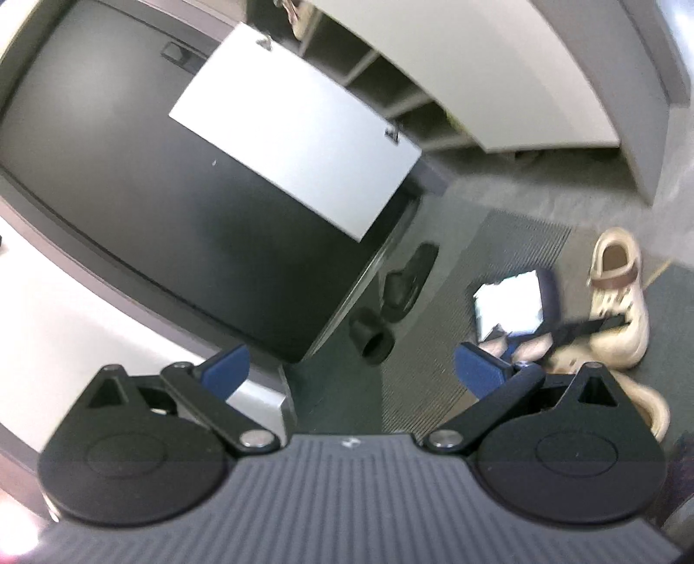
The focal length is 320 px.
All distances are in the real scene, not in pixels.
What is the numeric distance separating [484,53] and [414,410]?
0.742 m

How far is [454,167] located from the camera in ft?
3.493

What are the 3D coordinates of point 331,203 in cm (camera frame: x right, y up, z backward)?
(-7.5, 23.6, -103.4)

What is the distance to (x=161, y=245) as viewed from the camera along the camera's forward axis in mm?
1115

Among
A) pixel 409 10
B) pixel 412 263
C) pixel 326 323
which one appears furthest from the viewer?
pixel 326 323

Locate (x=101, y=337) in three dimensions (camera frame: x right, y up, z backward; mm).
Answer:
(-895, -217, -869)

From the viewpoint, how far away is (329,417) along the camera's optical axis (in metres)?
0.967

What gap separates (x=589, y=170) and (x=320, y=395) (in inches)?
42.23

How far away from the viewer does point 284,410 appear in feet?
3.839

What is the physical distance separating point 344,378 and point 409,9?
100.5 cm

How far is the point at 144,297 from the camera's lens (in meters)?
1.074

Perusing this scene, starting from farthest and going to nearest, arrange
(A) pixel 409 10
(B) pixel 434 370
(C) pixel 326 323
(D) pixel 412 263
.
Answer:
(C) pixel 326 323
(D) pixel 412 263
(B) pixel 434 370
(A) pixel 409 10

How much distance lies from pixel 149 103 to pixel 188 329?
904 millimetres

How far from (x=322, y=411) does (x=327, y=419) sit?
0.055 m

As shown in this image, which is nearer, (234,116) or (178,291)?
(234,116)

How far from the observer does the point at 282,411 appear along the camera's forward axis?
1175mm

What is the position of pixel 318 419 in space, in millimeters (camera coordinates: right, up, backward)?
(-120, -483, -1007)

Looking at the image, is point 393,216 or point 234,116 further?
point 393,216

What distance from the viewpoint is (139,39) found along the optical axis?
2.660 feet

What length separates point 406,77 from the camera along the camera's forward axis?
0.876 m

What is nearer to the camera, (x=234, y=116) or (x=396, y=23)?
(x=396, y=23)

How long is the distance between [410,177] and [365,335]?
0.564m

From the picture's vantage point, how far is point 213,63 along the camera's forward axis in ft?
2.586
